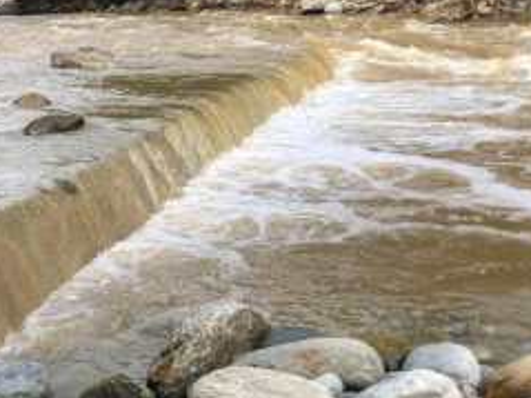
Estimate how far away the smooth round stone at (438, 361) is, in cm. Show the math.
Endpoints: (405, 357), (482, 377)
Real size ≈ 31.3 cm
Size in the image = √((482 − 405)² + (377 − 357)²) = 80 px
Focal length ≈ 910 px
Depth = focal length × real size ÷ size in the image = 910 × 31.3 ÷ 80 = 356.0 cm
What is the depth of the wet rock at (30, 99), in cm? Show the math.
Endpoints: (12, 102), (52, 102)
Real size ≈ 38.3 cm
Size in the image = 52 − 12 = 40 px
Depth = focal length × real size ÷ size in the image = 910 × 38.3 ÷ 40 = 871.3 cm
